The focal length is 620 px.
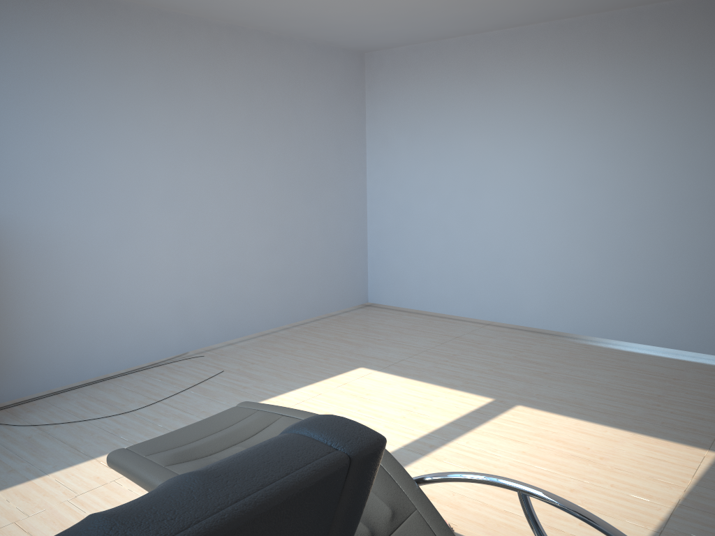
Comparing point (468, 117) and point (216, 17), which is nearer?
point (216, 17)

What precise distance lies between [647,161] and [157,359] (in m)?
4.52

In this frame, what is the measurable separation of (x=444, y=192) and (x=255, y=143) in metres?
2.07

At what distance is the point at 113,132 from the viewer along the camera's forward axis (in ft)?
15.8

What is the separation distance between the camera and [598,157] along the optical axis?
556cm

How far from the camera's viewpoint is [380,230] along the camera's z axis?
7.23m

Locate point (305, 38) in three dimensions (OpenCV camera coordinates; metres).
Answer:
(-0.52, -2.31, 6.24)

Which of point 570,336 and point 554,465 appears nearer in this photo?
point 554,465

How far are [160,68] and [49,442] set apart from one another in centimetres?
301

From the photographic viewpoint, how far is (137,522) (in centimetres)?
64

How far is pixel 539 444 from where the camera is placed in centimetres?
365

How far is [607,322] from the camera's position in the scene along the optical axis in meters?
5.69

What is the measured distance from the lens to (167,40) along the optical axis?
16.7 feet

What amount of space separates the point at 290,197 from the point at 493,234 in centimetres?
211

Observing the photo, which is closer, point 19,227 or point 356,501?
point 356,501

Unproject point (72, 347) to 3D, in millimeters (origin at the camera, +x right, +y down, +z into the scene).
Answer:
(-2162, 601, 4694)

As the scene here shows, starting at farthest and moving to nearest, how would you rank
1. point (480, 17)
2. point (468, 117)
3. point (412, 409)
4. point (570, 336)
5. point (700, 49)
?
point (468, 117), point (570, 336), point (480, 17), point (700, 49), point (412, 409)

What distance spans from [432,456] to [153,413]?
1.94 metres

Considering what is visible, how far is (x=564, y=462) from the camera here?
3416mm

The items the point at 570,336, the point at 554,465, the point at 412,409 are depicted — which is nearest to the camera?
the point at 554,465

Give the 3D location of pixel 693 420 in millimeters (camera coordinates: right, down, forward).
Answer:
(2146, 974, 3953)

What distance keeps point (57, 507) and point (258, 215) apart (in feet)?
11.4

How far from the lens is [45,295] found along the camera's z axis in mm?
4508
